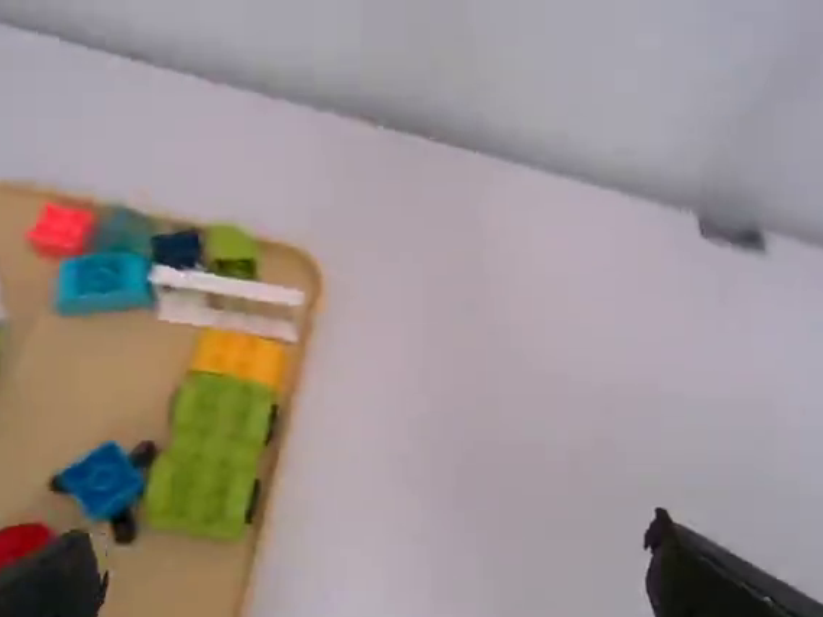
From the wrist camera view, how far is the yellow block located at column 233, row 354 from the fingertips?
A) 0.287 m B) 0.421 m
A
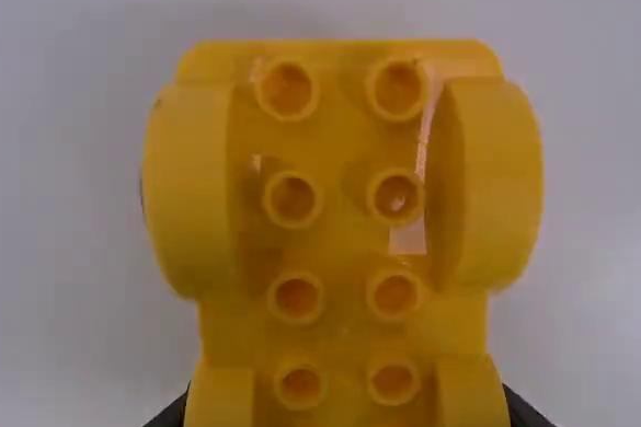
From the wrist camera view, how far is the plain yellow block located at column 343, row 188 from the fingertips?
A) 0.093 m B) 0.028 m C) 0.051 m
C
